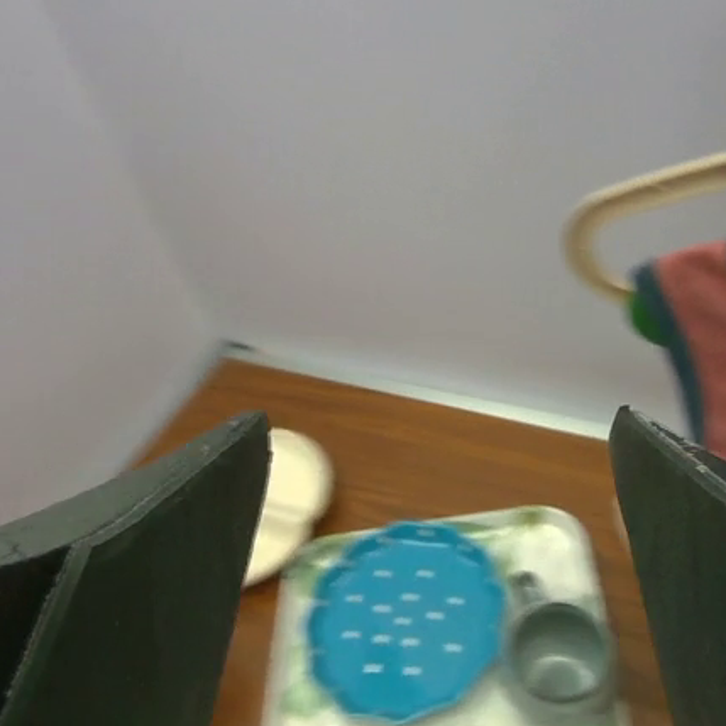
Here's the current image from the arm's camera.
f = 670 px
**The blue dotted plate at (405, 618) less wide than 100 mm?
(A) No (B) Yes**
(A)

**How far does the camera sit from the blue dotted plate at (405, 618)?
(A) 631 mm (B) 2287 mm (C) 1489 mm (D) 969 mm**
(A)

